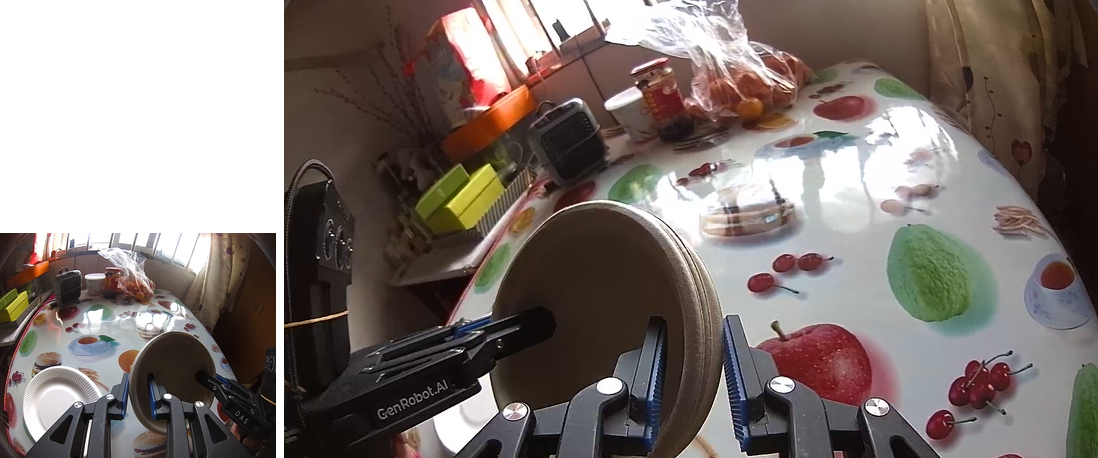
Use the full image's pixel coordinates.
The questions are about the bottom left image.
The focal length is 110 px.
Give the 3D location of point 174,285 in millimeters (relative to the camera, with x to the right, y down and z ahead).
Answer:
(276, -471, 652)

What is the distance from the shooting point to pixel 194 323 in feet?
1.353

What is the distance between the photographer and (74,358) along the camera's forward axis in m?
0.208

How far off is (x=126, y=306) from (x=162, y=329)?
16.8 centimetres

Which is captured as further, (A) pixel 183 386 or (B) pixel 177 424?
(A) pixel 183 386

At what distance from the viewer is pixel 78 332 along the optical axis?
256 millimetres

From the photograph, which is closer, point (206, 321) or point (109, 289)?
point (109, 289)

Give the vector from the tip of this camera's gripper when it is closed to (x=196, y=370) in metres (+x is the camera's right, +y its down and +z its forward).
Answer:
(0.091, -0.003, 0.013)

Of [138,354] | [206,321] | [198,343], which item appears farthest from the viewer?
[206,321]

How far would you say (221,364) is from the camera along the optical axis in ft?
0.945

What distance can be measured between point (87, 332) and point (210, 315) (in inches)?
26.07

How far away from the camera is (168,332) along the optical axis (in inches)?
4.74

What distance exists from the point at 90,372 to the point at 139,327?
0.632 ft

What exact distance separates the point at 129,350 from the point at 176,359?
0.134 m

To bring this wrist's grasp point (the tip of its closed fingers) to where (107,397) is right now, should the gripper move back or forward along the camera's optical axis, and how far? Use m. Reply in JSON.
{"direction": "back", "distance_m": 0.052}

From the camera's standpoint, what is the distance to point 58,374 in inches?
6.41

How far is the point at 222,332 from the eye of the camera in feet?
2.604

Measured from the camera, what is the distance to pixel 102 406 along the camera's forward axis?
6.7cm

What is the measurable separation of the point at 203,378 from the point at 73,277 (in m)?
0.460

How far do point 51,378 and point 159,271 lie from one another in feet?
2.523

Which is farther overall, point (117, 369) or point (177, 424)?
point (117, 369)

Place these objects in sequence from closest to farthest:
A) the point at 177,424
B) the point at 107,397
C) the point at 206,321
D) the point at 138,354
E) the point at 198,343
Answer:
1. the point at 177,424
2. the point at 107,397
3. the point at 138,354
4. the point at 198,343
5. the point at 206,321

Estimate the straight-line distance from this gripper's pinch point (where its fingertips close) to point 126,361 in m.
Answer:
0.105

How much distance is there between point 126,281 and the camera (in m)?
0.408

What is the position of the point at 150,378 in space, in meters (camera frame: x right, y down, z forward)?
(0.014, 0.030, 0.108)

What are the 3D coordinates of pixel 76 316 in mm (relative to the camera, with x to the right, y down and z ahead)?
(-199, -105, 294)

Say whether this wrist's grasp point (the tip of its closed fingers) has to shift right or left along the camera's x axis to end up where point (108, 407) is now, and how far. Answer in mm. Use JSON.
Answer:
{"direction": "left", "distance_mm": 22}
